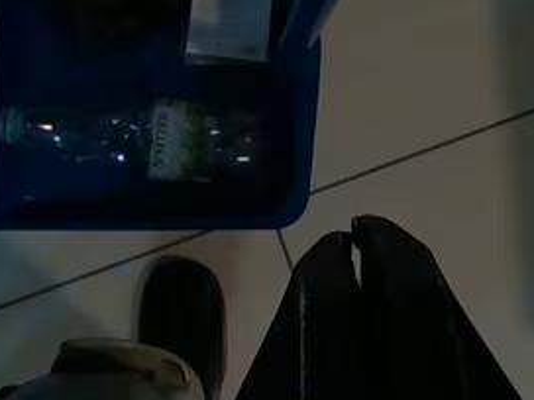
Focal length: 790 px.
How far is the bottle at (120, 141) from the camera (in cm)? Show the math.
True span ≈ 20.0 cm
Edge pixels: (0, 141), (260, 141)
Span in the image = 260 − 0 = 260 px
Distance from the camera = focal length × true span ÷ span in the image = 790 × 20.0 ÷ 260 = 60.8 cm
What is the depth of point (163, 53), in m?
0.662
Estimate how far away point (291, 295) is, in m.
0.089
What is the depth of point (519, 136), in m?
0.692
